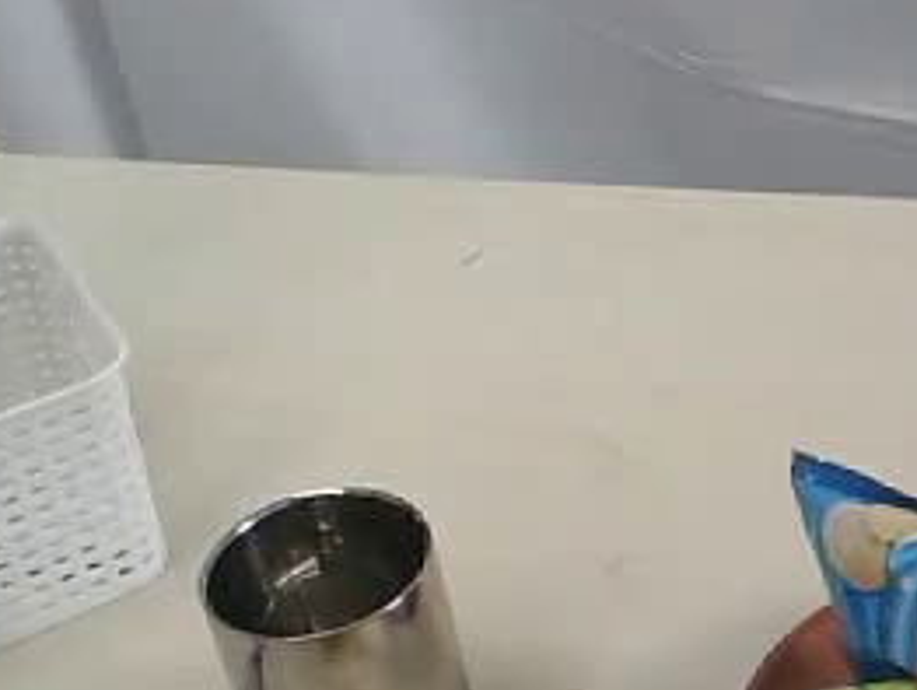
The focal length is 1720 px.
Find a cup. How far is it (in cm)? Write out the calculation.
Pixel: (323, 590)
Edge pixels: (232, 685), (452, 628)
Apparent span = √((452 - 232)² + (685 - 628)²) = 227 px
Physical span ≈ 6.3 cm
Depth = focal length × physical span / apparent span = 1720 × 6.3 / 227 = 47.7 cm
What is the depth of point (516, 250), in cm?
77.3
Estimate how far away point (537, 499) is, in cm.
62.3
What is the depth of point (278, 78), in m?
1.113
